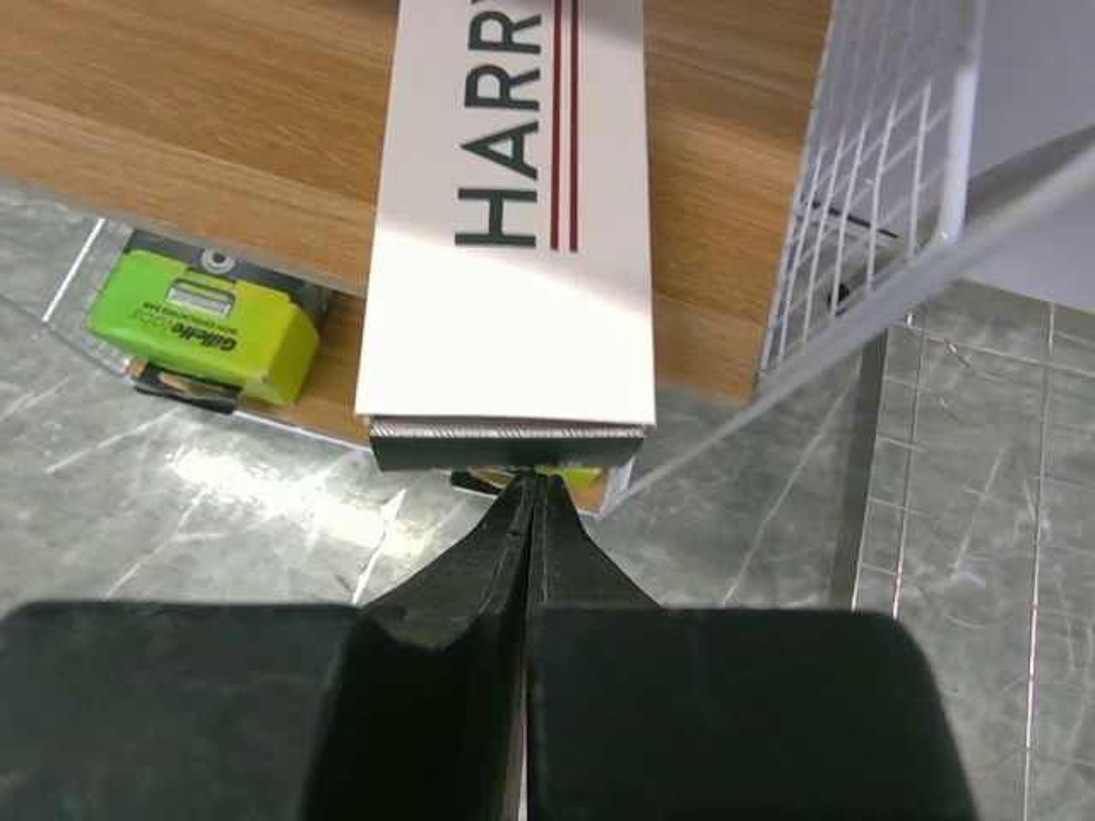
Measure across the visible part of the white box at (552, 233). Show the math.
Real span ≈ 5.4 cm
Edge pixels: (375, 233), (649, 233)
Span in pixels = 649 - 375 = 274 px
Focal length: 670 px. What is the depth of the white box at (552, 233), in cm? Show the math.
Distance = focal length × real span / span in pixels = 670 × 5.4 / 274 = 13.2 cm
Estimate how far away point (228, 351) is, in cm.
34.6
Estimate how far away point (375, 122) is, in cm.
18.1
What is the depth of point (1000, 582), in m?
0.427
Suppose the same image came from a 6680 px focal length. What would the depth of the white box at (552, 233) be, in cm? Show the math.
Distance = focal length × real span / span in pixels = 6680 × 5.4 / 274 = 131.6 cm
